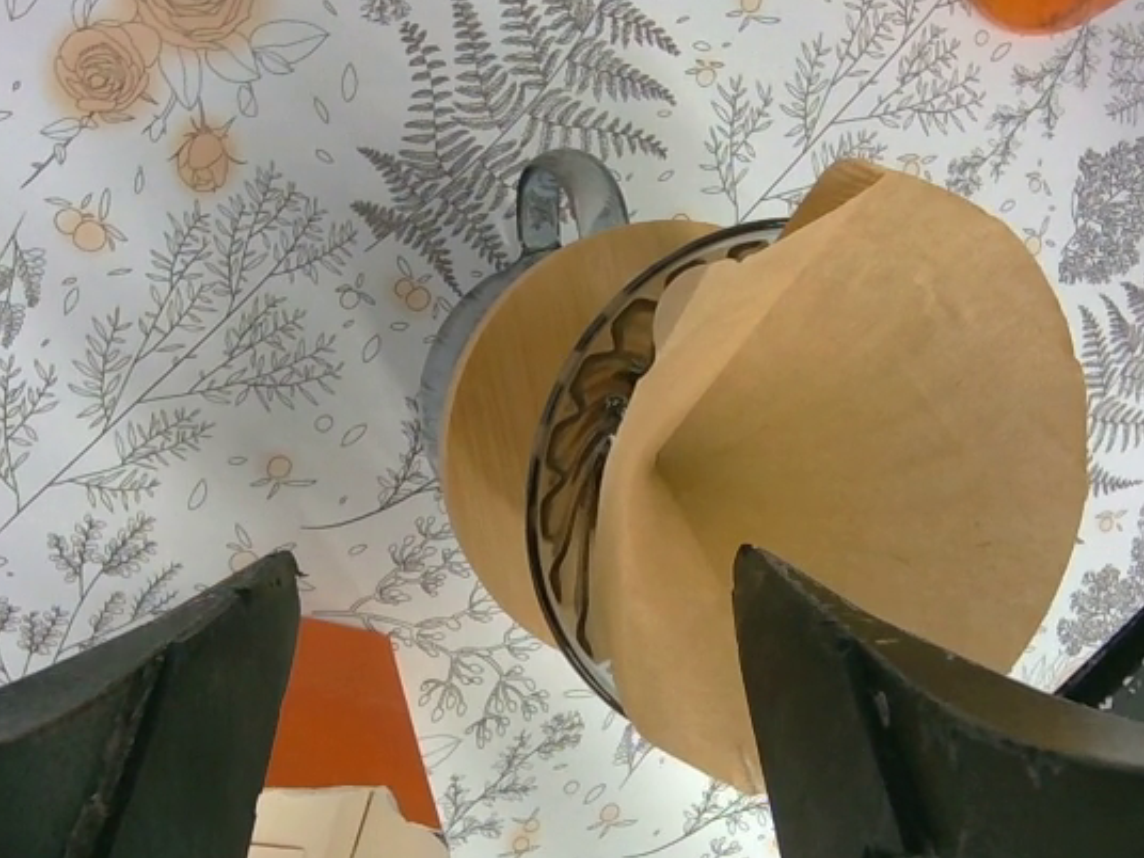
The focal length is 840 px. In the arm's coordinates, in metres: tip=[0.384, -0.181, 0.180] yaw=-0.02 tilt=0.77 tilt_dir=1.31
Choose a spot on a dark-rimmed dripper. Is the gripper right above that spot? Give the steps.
Dark-rimmed dripper: pixel (579, 483)
Where the gripper would land: (461, 513)
Error right in the image ≈ 0.015 m
Error up in the image ≈ 0.015 m
Image right, in the arm's axes = (cos(yaw), sin(yaw)) = (cos(-0.02), sin(-0.02)) = (1.000, -0.020)
Image up, in the arm's axes = (-sin(yaw), cos(yaw)) = (0.020, 1.000)
Move = error right × image right + error up × image up = 0.015 × (1.000, -0.020) + 0.015 × (0.020, 1.000) = (0.015, 0.015) m
Goal = tip + move = (0.384, -0.181) + (0.015, 0.015) = (0.399, -0.166) m
Length of the move = √(0.015² + 0.015²) = 0.021 m
Lined up (within 0.02 m)? 0.021 ≥ 0.02, so no
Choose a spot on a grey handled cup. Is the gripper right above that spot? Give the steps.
Grey handled cup: pixel (555, 188)
Where the gripper would land: (461, 513)
Error right in the image ≈ 0.052 m
Error up in the image ≈ 0.100 m
Image right, in the arm's axes = (cos(yaw), sin(yaw)) = (cos(-0.02), sin(-0.02)) = (1.000, -0.020)
Image up, in the arm's axes = (-sin(yaw), cos(yaw)) = (0.020, 1.000)
Move = error right × image right + error up × image up = 0.052 × (1.000, -0.020) + 0.100 × (0.020, 1.000) = (0.054, 0.099) m
Goal = tip + move = (0.384, -0.181) + (0.054, 0.099) = (0.438, -0.082) m
Length of the move = √(0.054² + 0.099²) = 0.113 m
Lined up (within 0.02 m)? 0.113 ≥ 0.02, so no
